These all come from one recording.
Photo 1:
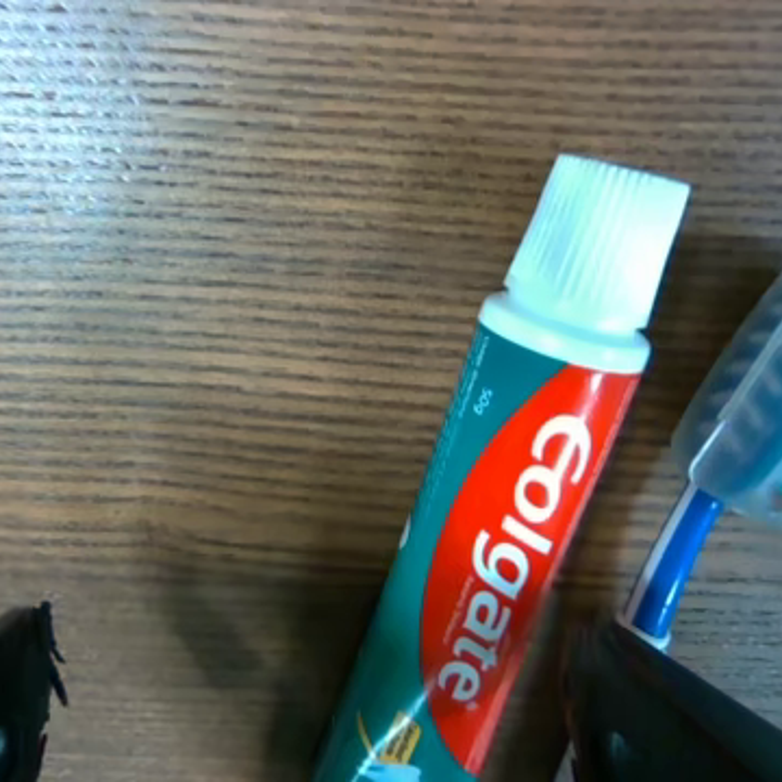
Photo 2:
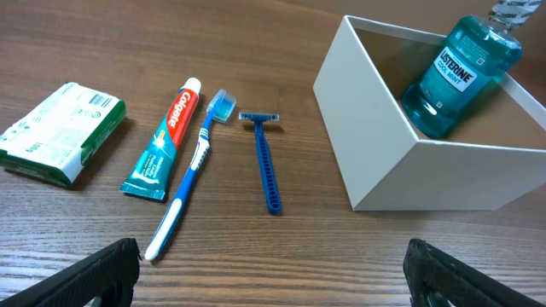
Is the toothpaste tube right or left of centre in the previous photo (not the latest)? Right
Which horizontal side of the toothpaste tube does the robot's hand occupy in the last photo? Right
